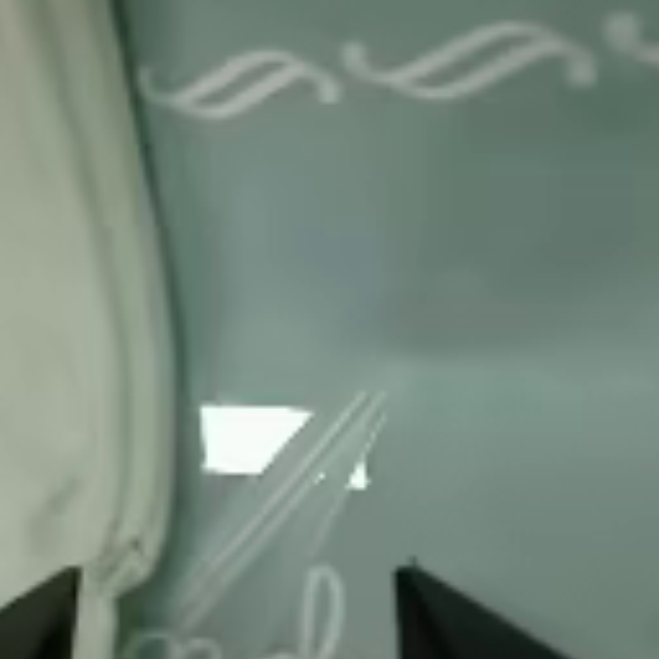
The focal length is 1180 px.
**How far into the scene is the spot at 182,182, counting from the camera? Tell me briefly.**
The distance between the lens and the spot at 182,182 is 19.0 centimetres.

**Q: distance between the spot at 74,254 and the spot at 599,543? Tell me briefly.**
Between the spot at 74,254 and the spot at 599,543, the distance is 10.1 centimetres.

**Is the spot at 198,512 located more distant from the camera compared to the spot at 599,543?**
yep

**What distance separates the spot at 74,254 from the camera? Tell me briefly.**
From the viewpoint of this photo, the spot at 74,254 is 20.7 centimetres away.

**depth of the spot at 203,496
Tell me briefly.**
The range from the camera to the spot at 203,496 is 22.3 centimetres.

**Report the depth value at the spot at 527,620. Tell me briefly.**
The range from the camera to the spot at 527,620 is 20.0 centimetres.

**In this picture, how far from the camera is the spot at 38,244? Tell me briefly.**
The distance between the lens and the spot at 38,244 is 21.0 centimetres.

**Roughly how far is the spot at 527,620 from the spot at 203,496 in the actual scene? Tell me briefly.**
The distance separating the spot at 527,620 and the spot at 203,496 is roughly 6.4 centimetres.

